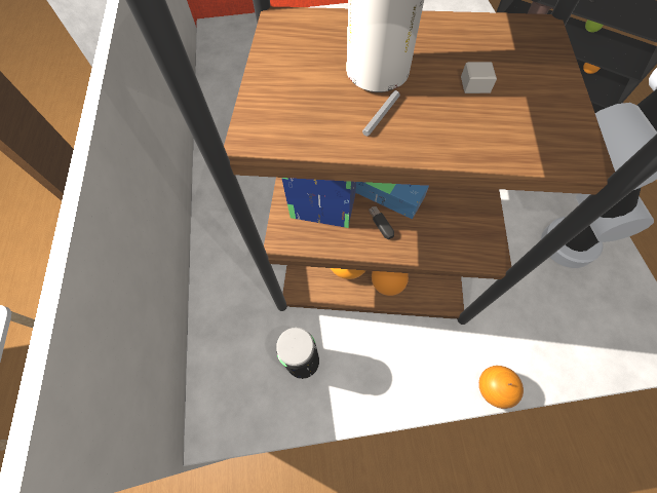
The block at (478, 77) is at a depth of 347 mm.
The estimated distance from the plug at (382, 223) to the spot at (232, 4) is 1019 mm.
The distance between the lens and the spot at (395, 209) is 541 mm.
The distance from the camera to the spot at (232, 4) exceeds that to the jar at (298, 352) by 596 mm.
Of the spot at (421, 182) and the plug at (382, 223), the shallower in depth is the spot at (421, 182).
The 3D distance between the jar at (298, 352) and the block at (478, 77) comes to 417 mm.
Looking through the camera, the spot at (309, 57) is about 394 mm away.
